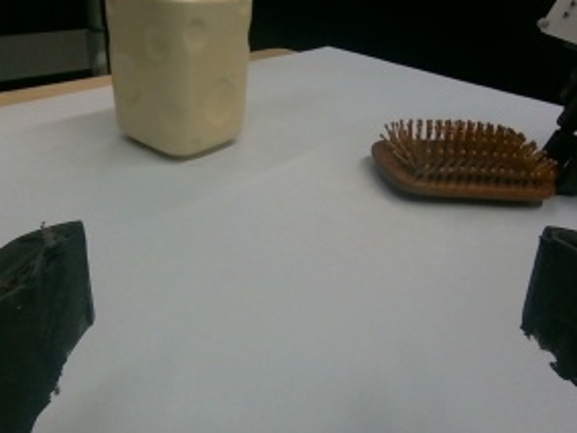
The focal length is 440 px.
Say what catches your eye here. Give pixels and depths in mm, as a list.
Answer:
- cup [183,66]: 284 mm
- brush [468,163]: 318 mm

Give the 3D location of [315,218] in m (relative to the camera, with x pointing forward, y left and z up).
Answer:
(0.279, -0.017, -0.001)

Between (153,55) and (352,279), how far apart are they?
192 mm

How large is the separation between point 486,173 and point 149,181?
234 mm

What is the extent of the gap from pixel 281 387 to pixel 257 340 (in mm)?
25

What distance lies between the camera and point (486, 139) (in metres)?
0.341

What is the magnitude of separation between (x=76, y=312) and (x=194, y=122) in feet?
0.795

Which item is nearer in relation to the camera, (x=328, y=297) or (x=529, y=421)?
(x=529, y=421)

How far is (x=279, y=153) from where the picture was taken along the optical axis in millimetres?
356

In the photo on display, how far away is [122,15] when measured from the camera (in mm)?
287

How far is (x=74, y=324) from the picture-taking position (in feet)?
0.271

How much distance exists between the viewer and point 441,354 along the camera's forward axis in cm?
19.6

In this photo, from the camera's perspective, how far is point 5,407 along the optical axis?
0.205ft

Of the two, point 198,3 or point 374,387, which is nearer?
point 374,387

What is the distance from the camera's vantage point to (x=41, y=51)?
1.586 metres

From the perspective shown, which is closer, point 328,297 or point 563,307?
point 563,307

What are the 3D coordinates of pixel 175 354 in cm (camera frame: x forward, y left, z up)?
(17.6, 4.6, -5.6)

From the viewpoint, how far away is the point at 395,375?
183 mm
